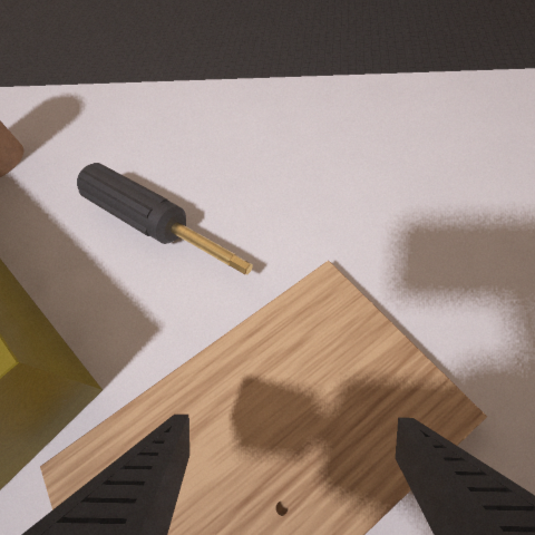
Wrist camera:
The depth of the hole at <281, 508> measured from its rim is 0.4 centimetres.
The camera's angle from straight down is 30 degrees.
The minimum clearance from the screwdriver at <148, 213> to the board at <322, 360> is 1.8 centimetres.
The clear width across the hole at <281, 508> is 0.4 centimetres.
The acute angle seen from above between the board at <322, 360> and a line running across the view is 36 degrees.
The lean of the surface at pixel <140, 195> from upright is 82 degrees.
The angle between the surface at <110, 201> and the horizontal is 52 degrees.
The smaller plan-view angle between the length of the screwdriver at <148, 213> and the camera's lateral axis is 34 degrees.
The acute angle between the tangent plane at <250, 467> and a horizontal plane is 0 degrees.
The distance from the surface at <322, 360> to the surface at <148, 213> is 11.0 centimetres.
